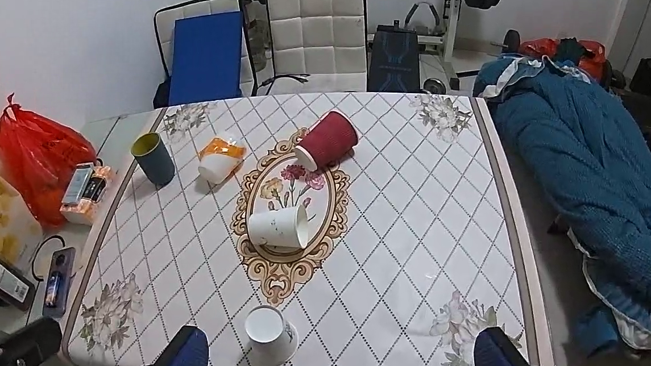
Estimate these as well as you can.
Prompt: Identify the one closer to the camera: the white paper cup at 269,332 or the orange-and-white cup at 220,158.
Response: the white paper cup

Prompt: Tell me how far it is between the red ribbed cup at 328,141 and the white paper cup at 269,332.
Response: around 390 mm

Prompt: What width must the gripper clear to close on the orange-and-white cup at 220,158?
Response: around 97 mm

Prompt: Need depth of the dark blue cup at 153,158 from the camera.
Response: around 643 mm

